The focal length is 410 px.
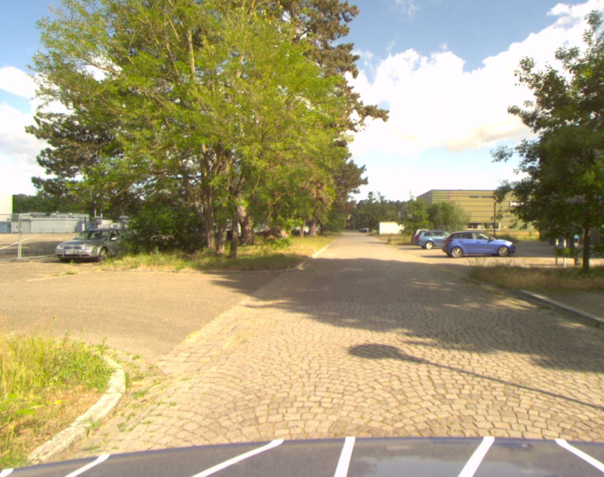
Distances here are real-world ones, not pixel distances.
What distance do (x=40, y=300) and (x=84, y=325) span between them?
3223 millimetres

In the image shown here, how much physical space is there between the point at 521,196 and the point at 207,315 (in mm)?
8902

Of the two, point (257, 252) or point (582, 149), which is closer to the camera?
point (582, 149)

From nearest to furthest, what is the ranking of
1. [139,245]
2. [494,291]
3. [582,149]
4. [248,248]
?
[582,149], [494,291], [139,245], [248,248]

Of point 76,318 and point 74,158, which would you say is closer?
point 76,318

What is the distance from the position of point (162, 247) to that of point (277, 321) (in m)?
11.8

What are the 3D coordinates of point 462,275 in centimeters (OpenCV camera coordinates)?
(607, 139, 1479)

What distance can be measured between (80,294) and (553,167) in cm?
1232

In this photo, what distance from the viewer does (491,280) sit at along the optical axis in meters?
11.8

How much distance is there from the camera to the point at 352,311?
8.03 meters

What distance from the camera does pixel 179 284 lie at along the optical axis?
12.6 meters

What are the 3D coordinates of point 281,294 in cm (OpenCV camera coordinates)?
(-48, 147, 1097)

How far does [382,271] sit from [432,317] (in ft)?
26.0

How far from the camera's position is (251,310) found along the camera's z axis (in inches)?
348

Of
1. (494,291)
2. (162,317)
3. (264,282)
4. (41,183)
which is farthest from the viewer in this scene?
(41,183)

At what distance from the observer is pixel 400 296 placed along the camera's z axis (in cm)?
970

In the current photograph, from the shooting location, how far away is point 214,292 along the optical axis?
36.3 feet

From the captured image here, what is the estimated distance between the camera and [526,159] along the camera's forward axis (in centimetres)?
1079

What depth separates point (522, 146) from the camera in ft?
35.0

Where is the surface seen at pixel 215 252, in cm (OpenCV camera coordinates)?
(-344, 58, 1745)

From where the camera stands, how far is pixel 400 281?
490 inches

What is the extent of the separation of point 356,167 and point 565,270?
135ft

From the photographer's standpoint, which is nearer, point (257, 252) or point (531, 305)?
point (531, 305)
